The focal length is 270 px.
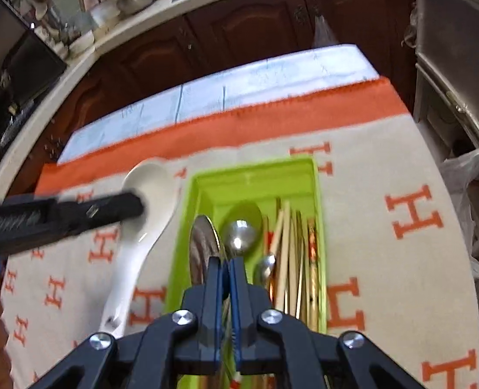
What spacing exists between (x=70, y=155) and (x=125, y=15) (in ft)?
2.616

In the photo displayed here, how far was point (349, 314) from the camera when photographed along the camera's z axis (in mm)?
176

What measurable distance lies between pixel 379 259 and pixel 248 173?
0.447 ft

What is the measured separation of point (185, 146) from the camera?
350 mm

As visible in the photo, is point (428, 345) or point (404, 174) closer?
point (428, 345)

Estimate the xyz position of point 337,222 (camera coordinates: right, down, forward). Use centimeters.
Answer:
(8.7, 2.5, 22.3)

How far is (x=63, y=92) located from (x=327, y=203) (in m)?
0.746

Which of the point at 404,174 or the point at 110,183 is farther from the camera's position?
the point at 110,183

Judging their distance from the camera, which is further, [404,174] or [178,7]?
[178,7]

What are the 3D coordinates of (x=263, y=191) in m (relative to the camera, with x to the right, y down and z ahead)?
(0.022, -0.003, 0.251)

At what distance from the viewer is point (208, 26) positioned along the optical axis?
2.298 feet

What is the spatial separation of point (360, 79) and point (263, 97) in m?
0.147

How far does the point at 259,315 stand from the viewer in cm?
7.7

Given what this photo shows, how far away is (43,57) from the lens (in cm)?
62.2

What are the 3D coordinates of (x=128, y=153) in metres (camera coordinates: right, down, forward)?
(-0.174, -0.065, 0.392)

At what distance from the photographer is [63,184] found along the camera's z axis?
0.423m

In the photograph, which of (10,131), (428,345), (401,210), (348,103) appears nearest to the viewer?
(428,345)

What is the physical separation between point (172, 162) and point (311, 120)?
0.607 feet

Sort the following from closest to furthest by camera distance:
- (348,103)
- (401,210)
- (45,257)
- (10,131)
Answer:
(401,210)
(348,103)
(45,257)
(10,131)

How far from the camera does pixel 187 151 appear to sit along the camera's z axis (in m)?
0.343

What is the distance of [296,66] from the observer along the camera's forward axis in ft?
1.286

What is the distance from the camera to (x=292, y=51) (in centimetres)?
76.3

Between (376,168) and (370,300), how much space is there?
0.419 feet
